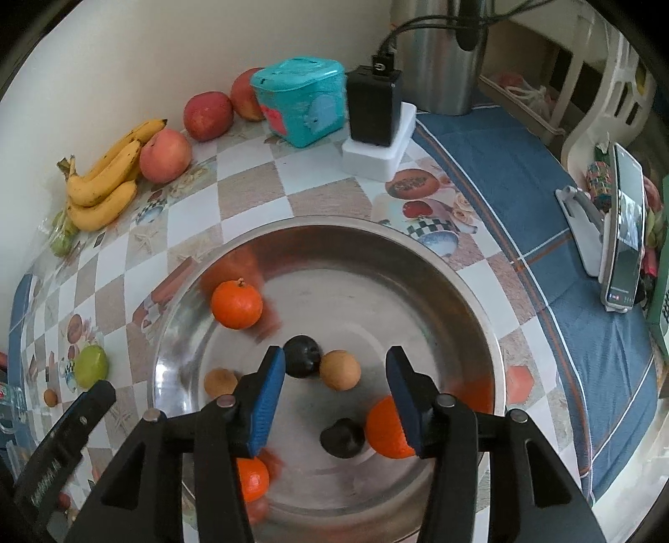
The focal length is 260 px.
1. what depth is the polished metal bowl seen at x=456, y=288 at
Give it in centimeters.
approximately 14.4 cm
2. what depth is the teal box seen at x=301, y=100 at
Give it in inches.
approximately 7.6 in
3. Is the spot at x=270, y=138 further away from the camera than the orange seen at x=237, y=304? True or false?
true
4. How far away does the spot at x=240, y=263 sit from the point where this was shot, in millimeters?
approximately 178 mm
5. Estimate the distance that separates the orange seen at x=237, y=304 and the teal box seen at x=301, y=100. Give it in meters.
approximately 0.194 m
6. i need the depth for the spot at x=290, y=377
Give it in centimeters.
approximately 16.8 cm
